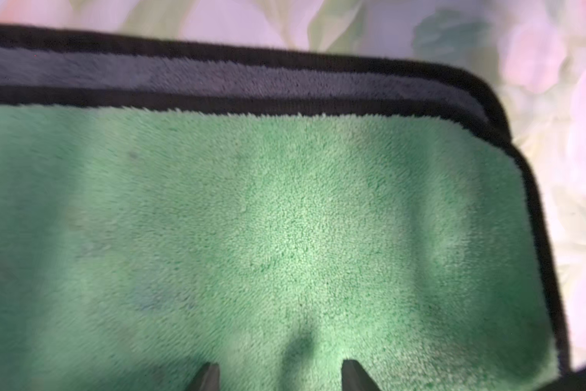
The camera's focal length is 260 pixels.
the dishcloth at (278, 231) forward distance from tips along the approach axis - 1.1 inches
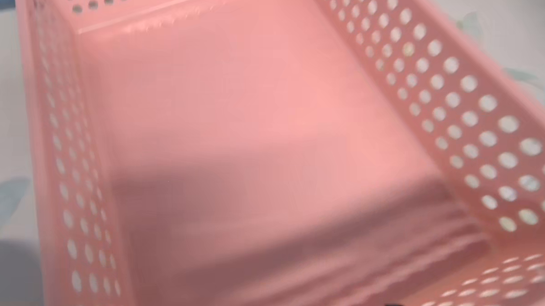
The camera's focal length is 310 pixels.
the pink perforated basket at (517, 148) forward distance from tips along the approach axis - 3.2 inches
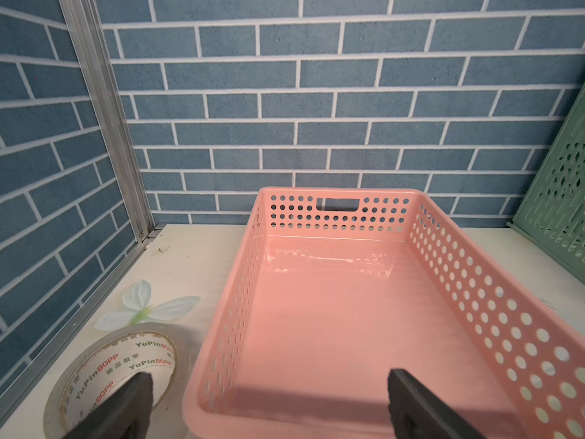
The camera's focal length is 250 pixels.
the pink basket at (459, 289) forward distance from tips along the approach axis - 5.8 inches
